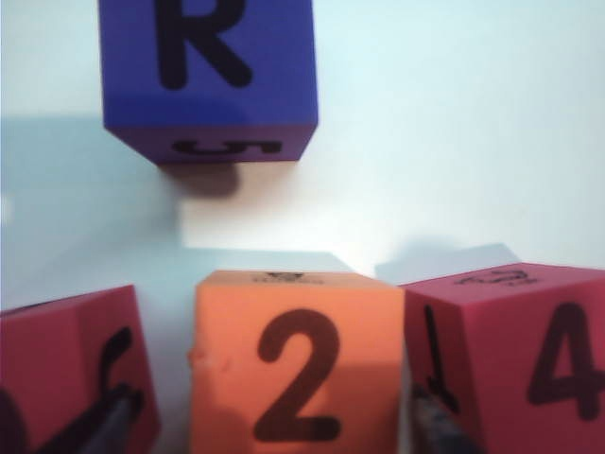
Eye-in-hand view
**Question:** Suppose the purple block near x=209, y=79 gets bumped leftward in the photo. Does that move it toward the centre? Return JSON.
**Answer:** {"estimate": "no"}

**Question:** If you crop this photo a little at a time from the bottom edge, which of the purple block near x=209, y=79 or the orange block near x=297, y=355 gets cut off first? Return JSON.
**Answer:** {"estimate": "the orange block"}

